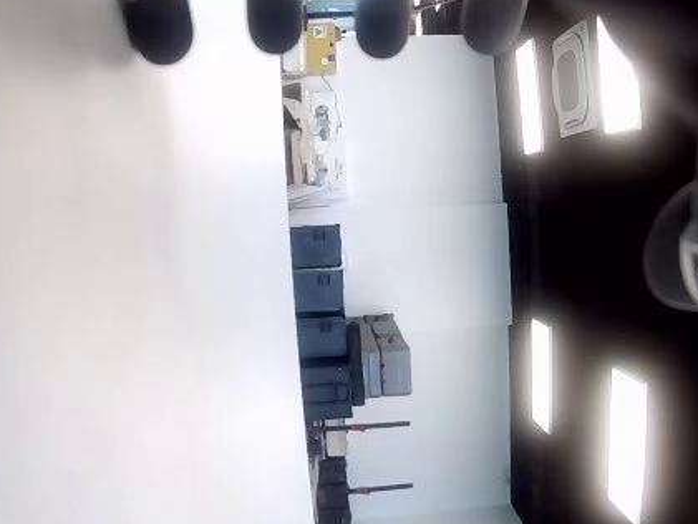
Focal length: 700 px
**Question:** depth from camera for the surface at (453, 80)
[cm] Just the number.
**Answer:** 407.1

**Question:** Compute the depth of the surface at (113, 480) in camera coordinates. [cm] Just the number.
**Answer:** 10.9

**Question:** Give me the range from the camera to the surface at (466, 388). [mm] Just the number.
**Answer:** 4225

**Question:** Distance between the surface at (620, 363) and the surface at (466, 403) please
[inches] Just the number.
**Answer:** 55.0

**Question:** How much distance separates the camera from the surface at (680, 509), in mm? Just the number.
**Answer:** 2465

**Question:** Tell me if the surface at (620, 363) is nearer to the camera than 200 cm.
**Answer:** nope

